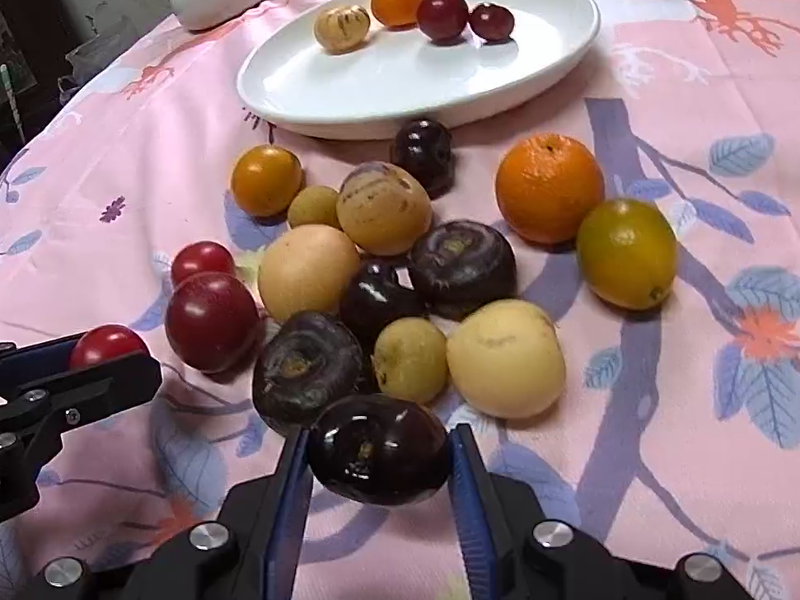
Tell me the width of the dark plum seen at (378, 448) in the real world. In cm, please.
3.0 centimeters

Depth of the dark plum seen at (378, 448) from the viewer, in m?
0.103 meters

